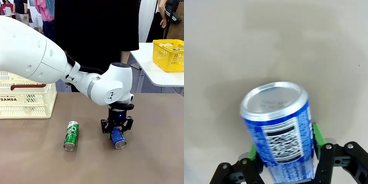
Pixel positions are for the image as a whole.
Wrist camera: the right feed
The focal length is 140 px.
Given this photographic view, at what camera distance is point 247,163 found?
0.093 m

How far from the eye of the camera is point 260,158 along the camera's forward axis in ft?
0.346

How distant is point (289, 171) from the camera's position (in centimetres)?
10.5

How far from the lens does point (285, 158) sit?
0.094 metres

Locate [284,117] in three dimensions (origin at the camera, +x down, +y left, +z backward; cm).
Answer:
(1.5, -0.5, -8.0)

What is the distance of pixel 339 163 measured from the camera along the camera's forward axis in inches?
3.59

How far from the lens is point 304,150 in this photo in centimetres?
9.6

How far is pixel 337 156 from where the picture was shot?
89mm

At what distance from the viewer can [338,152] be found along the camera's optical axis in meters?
0.093

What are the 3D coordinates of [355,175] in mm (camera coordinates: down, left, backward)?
(68, -65, -85)
